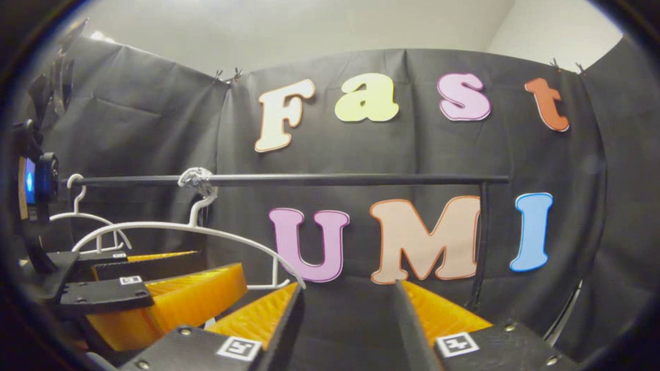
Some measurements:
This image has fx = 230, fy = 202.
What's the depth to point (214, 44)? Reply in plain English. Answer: Around 103.9 cm.
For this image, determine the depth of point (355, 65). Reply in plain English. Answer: Around 84.6 cm.
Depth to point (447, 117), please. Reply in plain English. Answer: Somewhere near 66.2 cm.
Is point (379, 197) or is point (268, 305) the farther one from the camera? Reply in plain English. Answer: Looks like point (379, 197).
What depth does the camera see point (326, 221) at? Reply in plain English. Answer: Roughly 70.3 cm from the viewpoint.
